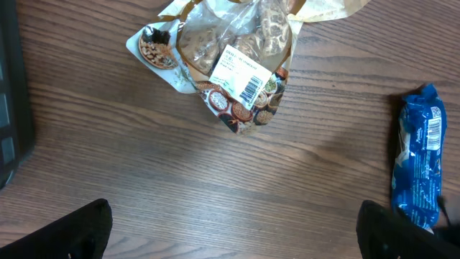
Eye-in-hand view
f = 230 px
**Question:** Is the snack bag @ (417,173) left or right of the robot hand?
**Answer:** Right.

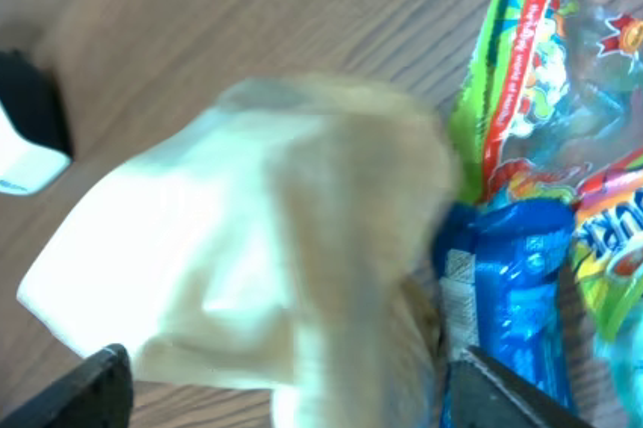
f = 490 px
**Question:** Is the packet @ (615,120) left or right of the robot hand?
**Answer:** Right.

